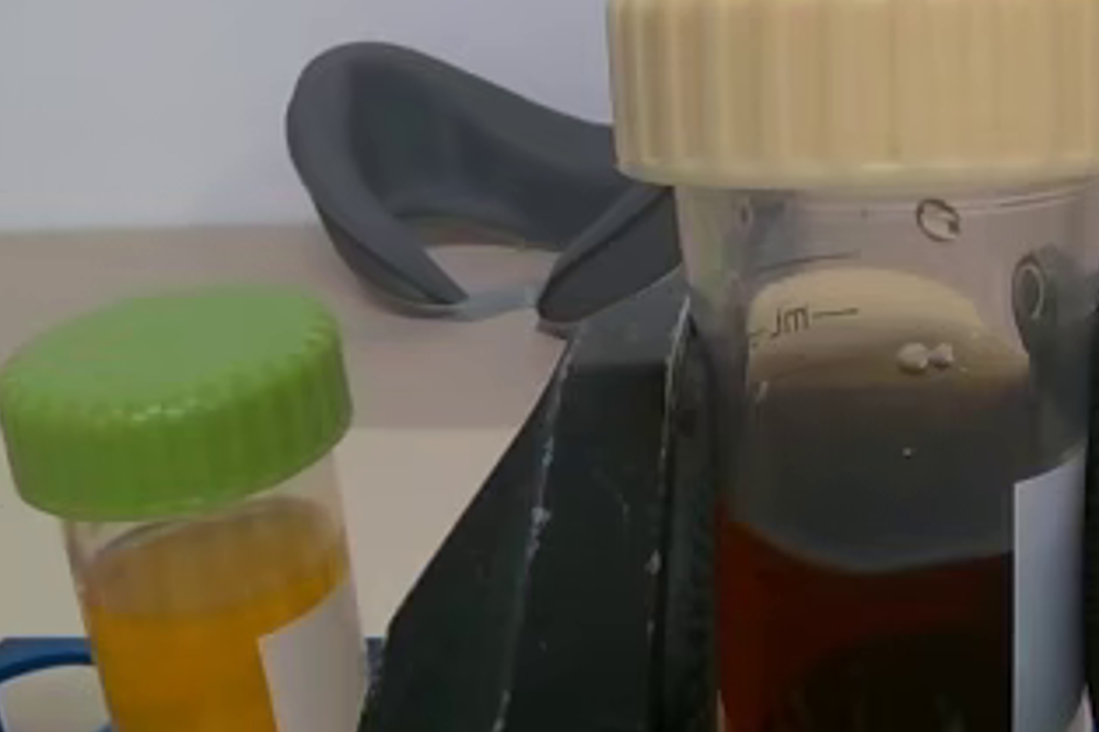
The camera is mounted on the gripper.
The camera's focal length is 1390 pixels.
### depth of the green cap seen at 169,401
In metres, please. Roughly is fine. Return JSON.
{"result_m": 0.14}

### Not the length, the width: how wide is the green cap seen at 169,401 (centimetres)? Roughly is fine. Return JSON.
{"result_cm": 3}

